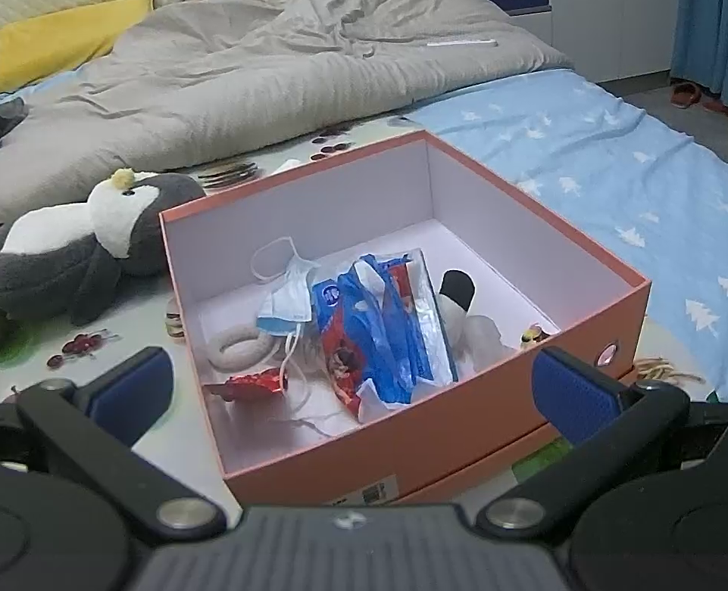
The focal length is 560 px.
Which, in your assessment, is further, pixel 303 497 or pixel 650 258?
pixel 650 258

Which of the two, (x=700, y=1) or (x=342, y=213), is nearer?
(x=342, y=213)

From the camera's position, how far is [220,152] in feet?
2.777

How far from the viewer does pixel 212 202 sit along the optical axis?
1.820 ft

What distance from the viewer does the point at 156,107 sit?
2.906ft

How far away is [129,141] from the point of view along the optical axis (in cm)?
81.0

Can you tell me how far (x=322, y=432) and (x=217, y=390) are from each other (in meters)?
0.093

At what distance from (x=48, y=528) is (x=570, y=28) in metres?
2.275

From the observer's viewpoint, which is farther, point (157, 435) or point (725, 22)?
point (725, 22)

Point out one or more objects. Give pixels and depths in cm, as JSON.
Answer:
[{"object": "orange box", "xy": [405, 416], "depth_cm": 31.5}, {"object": "blue bag", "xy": [382, 332], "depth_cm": 41.8}, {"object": "bedsheet", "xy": [684, 234], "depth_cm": 58.3}, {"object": "plush penguin", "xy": [79, 248], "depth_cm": 57.9}, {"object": "face mask", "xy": [286, 306], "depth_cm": 50.3}]

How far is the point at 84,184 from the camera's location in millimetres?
784

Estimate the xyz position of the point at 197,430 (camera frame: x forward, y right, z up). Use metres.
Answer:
(0.474, -0.145, -0.122)

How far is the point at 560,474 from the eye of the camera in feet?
0.221

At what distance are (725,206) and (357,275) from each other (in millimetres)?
506

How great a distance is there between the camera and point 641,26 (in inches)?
77.93

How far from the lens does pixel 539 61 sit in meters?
1.030

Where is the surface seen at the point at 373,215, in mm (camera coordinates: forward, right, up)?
(641, 11, 92)

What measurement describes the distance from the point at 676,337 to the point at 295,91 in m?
0.670
